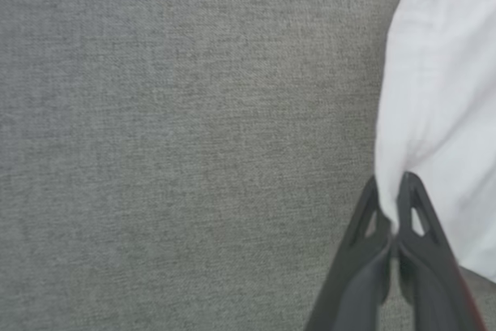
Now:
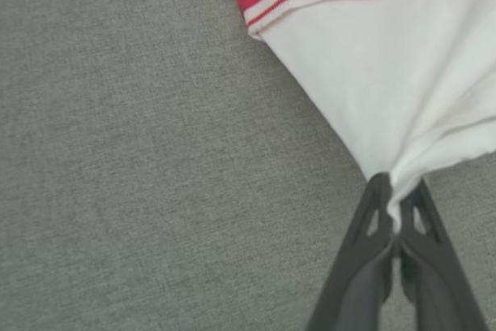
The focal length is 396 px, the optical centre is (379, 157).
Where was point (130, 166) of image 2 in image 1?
[71, 184]
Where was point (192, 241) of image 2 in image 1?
[129, 276]
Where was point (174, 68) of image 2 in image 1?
[137, 77]
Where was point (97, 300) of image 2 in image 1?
[17, 325]
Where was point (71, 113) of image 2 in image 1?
[9, 110]
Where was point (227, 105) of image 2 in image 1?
[191, 131]
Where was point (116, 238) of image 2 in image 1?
[44, 263]
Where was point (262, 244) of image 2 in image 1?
[206, 289]
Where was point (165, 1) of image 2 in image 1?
out of view
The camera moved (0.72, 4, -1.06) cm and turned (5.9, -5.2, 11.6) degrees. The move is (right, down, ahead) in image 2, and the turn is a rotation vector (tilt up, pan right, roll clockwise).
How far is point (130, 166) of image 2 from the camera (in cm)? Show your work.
Match in image 1: (71, 184)
Lens distortion: too large to triangulate
Estimated depth ≈ 15.1 cm
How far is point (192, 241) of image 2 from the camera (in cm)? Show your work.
Match in image 1: (129, 276)
Lens distortion: small
Corrected for the turn = (129, 276) rotated by (-5.9, 5.2, -11.6) degrees = (199, 359)
Disparity in y = 359 - 241 = 118 px
Pixels from centre = 359 - 157 = 202 px
Depth = (focal length × move down - pixels from centre × move ahead) / disparity = (396 × 4 - 202 × (-1.06)) / 118 = (1584 - (-214.12)) / 118 = 1798.12 / 118 = 15.2 cm
